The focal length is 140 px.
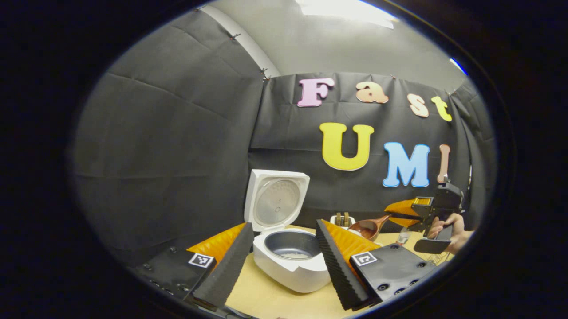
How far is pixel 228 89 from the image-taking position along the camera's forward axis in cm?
78.9

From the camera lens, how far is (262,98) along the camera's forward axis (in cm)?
119.2

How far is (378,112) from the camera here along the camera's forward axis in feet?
2.582

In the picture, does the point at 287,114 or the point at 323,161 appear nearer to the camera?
the point at 323,161

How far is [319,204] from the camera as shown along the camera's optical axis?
865 mm

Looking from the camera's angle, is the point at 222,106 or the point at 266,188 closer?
the point at 266,188

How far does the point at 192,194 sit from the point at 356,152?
0.999 m

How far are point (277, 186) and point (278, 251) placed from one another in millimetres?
336

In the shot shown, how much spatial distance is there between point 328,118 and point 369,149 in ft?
1.213

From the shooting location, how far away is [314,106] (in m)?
0.980

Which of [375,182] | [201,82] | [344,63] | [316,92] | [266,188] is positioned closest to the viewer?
[266,188]

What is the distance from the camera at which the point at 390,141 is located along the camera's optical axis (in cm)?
73.7

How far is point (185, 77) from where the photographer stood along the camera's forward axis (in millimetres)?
446

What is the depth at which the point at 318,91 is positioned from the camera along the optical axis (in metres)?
0.991

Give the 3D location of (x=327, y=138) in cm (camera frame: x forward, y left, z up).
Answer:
(88.2, -27.9, 17.4)

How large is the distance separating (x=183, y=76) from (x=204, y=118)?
31.1 cm

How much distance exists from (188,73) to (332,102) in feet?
3.176

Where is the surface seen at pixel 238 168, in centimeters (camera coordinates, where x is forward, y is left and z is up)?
(98.1, 33.1, -5.1)

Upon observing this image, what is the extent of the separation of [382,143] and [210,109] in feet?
3.579

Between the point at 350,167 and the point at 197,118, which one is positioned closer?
the point at 197,118

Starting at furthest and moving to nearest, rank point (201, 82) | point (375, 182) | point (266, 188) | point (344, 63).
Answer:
1. point (344, 63)
2. point (375, 182)
3. point (201, 82)
4. point (266, 188)

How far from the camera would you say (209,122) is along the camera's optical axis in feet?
2.280

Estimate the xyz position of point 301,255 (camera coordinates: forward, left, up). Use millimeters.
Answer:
(471, -72, -445)
